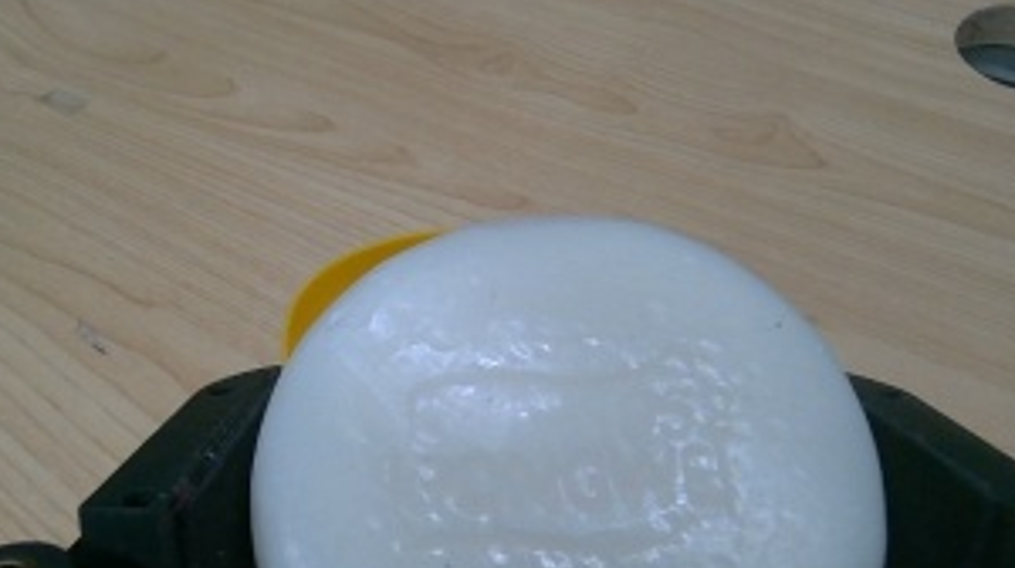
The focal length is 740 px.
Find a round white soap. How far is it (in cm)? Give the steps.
Position in the image: (566, 508)
Edges: (252, 507), (881, 507)
Size in the image = 881 - 252 = 629 px
Actual size ≈ 6.2 cm
Depth = focal length · actual size / size in the image = 740 · 6.2 / 629 = 7.3 cm
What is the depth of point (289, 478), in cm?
7.3
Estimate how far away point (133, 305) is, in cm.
24.0
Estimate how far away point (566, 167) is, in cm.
25.5
